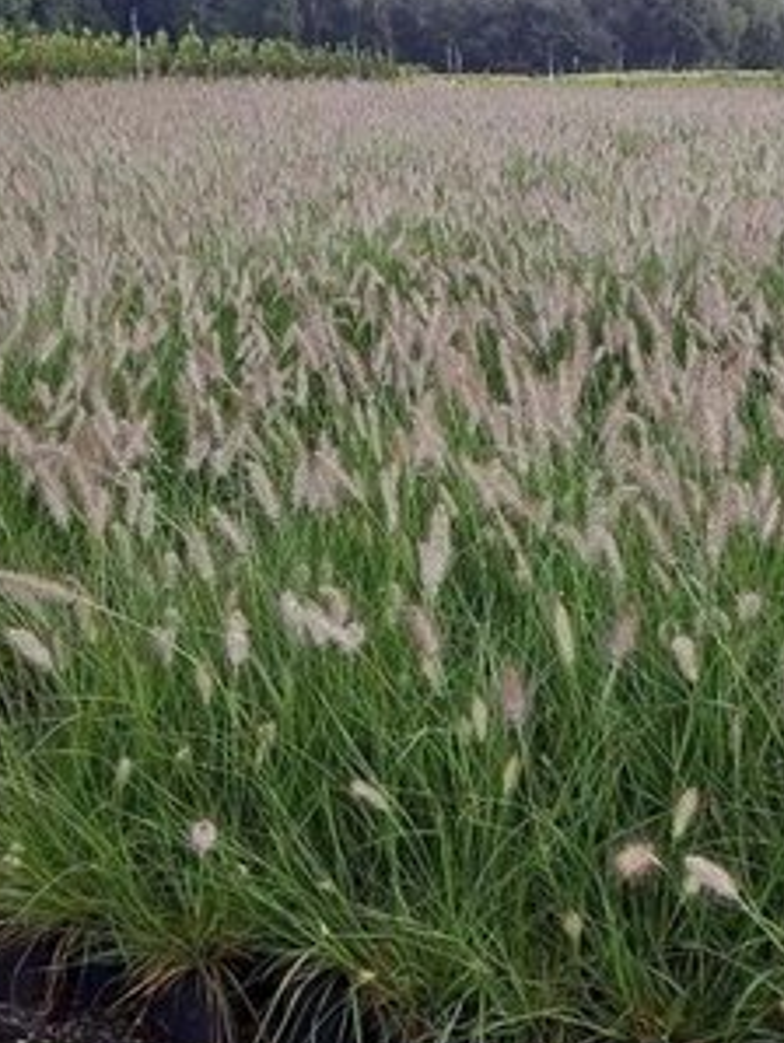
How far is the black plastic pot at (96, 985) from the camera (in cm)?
275.8
